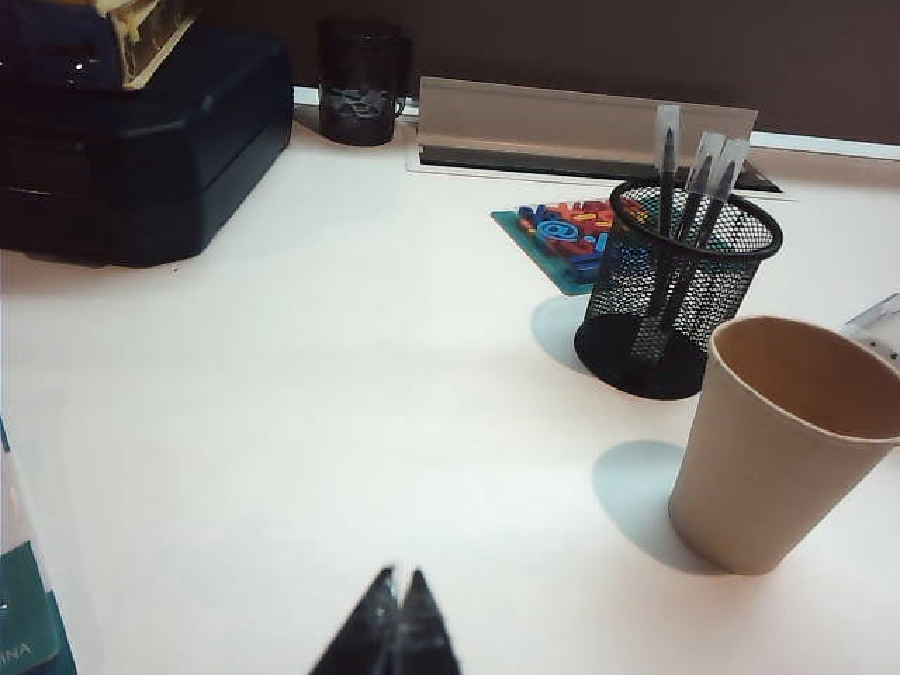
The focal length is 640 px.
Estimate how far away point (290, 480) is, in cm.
28.8
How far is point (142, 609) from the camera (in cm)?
23.3
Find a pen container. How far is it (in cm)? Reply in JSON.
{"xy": [675, 288], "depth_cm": 32.6}
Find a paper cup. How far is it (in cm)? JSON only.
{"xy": [779, 443], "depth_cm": 22.7}
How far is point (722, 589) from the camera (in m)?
0.270
